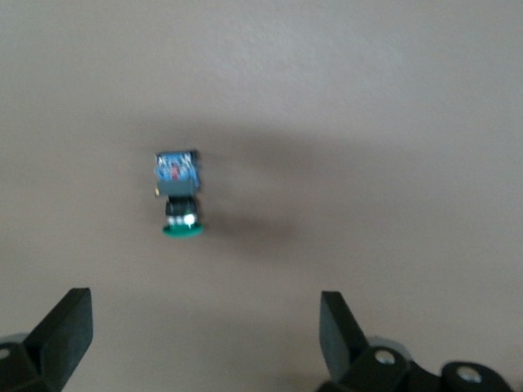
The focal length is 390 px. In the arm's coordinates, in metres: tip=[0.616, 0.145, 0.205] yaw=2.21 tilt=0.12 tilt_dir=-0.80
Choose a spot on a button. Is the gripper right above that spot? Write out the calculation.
Button: pixel (177, 193)
Where the gripper would land: (248, 191)
Gap right in the image ≈ -0.061 m
Gap up in the image ≈ 0.004 m
Image right, in the arm's axes = (cos(yaw), sin(yaw)) = (cos(2.21), sin(2.21)) = (-0.597, 0.803)
Image up, in the arm's axes = (-sin(yaw), cos(yaw)) = (-0.803, -0.597)
Move = gap right × image right + gap up × image up = -0.061 × (-0.597, 0.803) + 0.004 × (-0.803, -0.597) = (0.033, -0.051) m
Goal = tip + move = (0.616, 0.145) + (0.033, -0.051) = (0.649, 0.094) m
Distance to move = √(0.033² + (-0.051)²) = 0.061 m
Lined up (within 0.02 m)? 0.061 ≥ 0.02, so no
